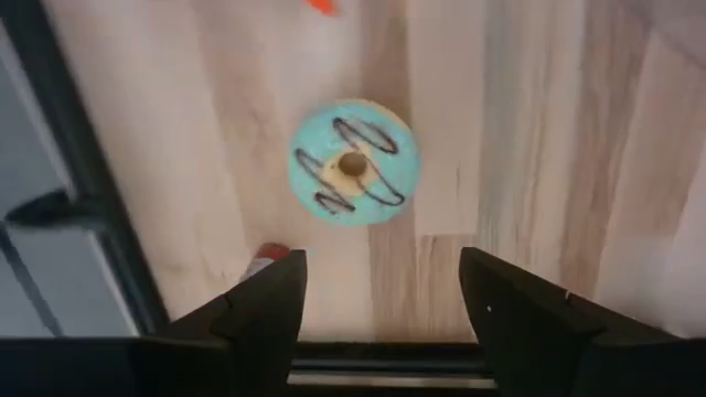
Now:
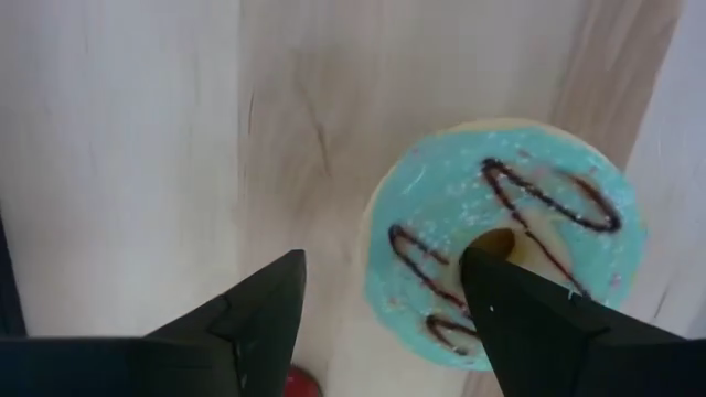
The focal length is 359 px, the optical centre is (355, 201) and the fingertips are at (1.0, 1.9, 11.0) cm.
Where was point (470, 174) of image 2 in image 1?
[329, 125]
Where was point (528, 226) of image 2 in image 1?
[361, 151]
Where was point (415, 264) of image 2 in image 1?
[307, 166]
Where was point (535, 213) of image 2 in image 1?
[362, 144]
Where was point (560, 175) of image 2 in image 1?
[367, 125]
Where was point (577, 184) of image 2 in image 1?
[375, 130]
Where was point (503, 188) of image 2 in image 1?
[343, 131]
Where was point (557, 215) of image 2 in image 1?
[370, 145]
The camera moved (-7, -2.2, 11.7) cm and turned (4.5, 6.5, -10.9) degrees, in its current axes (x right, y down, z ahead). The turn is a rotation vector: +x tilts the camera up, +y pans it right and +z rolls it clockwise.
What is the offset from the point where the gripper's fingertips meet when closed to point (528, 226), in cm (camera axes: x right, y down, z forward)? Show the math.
In image 1: (361, 151)
Lens distortion: small
With the camera's turn undone = (361, 151) rotated by (-4.5, -6.5, 10.9) degrees = (327, 177)
Shift in x = 327 - 528 = -201 px
Pixels from centre = 327 - 355 = -28 px
Depth = (focal length * move right - pixels from centre * move ahead) / shift = (359 * (-7) - (-28) * 11.7) / (-201) = (-2513 - (-327.6)) / (-201) = -2185.4 / (-201) = 10.9 cm
Right of the camera = (x - centre x) * depth / focal length = (528 - 355) * 10.9 / 359 = 5.3 cm
Down from the camera = (y - centre y) * depth / focal length = (226 - 201) * 10.9 / 359 = 0.8 cm
From the fingertips = (right, down, depth) - fingertips = (5.3, 0.8, 10.9) - (1.0, 1.9, 11.0) = (4.3, -1.1, -0.1) cm
Between the fingers? maybe
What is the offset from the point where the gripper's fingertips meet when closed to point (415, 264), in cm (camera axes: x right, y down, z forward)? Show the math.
In image 1: (307, 166)
Lens distortion: small
With the camera's turn undone = (307, 166) rotated by (-4.5, -6.5, 10.9) degrees = (270, 181)
Shift in x = 270 - 415 = -145 px
Pixels from centre = 270 - 355 = -85 px
Depth = (focal length * move right - pixels from centre * move ahead) / shift = (359 * (-7) - (-85) * 11.7) / (-145) = (-2513 - (-994.5)) / (-145) = -1518.5 / (-145) = 10.5 cm
Right of the camera = (x - centre x) * depth / focal length = (415 - 355) * 10.5 / 359 = 1.8 cm
Down from the camera = (y - centre y) * depth / focal length = (264 - 201) * 10.5 / 359 = 1.8 cm
From the fingertips = (right, down, depth) - fingertips = (1.8, 1.8, 10.5) - (1.0, 1.9, 11.0) = (0.8, -0.1, -0.5) cm
Between the fingers? yes
